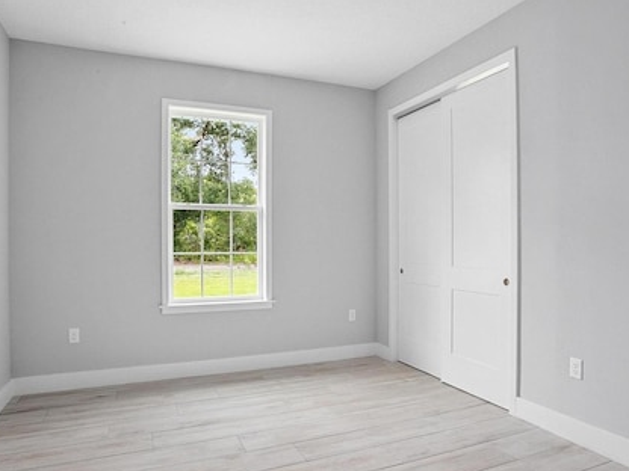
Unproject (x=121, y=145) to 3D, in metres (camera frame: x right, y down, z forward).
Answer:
(-1.57, -0.73, 3.85)

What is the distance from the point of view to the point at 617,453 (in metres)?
2.41

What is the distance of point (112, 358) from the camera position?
149 inches

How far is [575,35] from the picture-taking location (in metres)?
2.71

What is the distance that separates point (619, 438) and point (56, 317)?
12.5ft

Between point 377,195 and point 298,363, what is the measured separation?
5.99ft

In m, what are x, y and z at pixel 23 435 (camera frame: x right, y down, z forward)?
(-1.72, 1.19, 2.77)

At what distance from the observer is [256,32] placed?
3.50 metres

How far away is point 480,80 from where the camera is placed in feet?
11.3

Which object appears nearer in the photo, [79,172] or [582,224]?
[582,224]

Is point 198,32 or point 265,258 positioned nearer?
point 198,32

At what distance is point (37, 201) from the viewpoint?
11.8 ft

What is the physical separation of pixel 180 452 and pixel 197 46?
2.92 meters

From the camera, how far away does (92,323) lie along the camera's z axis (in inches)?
147

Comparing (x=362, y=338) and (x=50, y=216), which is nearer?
(x=50, y=216)

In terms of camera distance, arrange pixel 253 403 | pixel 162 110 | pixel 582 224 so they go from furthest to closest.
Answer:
pixel 162 110 > pixel 253 403 > pixel 582 224

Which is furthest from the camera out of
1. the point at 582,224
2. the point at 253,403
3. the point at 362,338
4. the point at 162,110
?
the point at 362,338

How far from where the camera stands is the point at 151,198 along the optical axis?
393cm

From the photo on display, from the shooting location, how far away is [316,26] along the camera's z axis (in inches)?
134

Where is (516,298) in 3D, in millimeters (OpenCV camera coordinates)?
(1313, 410, 3032)

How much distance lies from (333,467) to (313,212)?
2552 millimetres

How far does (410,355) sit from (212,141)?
2.67 m

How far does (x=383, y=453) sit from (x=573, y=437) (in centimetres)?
111
